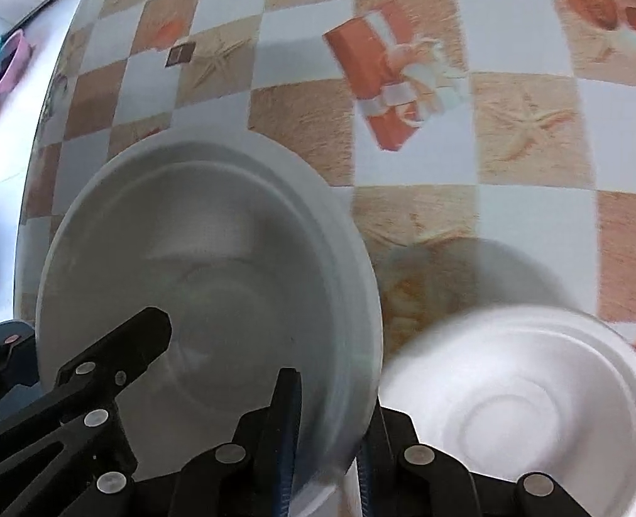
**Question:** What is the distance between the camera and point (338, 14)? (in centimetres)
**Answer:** 24.4 cm

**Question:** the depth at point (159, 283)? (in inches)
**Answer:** 6.3 in

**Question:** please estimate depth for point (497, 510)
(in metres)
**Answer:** 0.059 m

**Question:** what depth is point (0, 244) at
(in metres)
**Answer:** 1.329 m

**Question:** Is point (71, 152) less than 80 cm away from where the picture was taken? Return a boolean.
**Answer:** true

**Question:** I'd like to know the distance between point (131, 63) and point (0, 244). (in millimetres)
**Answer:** 1602 mm

